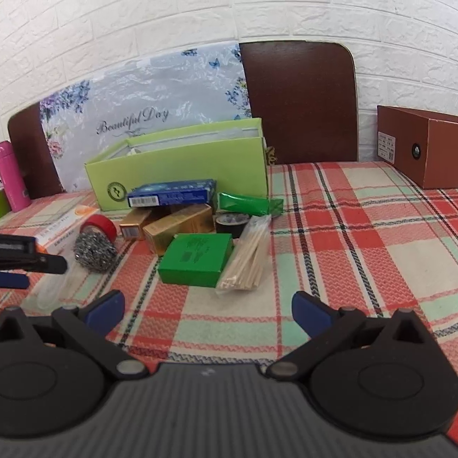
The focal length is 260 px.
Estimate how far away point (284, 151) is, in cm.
47.1
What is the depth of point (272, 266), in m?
0.24
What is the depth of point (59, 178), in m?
0.59
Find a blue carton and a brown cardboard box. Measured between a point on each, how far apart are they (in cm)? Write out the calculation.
Blue carton: pixel (193, 191), depth ≈ 31.1 cm
Brown cardboard box: pixel (195, 218), depth ≈ 29.8 cm
Gap in the image plane ≈ 3.3 cm
Depth gap = 31.1 - 29.8 = 1.3 cm
Total distance = √(gap in the image plane² + depth gap²) = √(3.3² + 1.3²) = 3.5 cm
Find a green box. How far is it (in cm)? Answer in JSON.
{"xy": [195, 260], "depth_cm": 23.9}
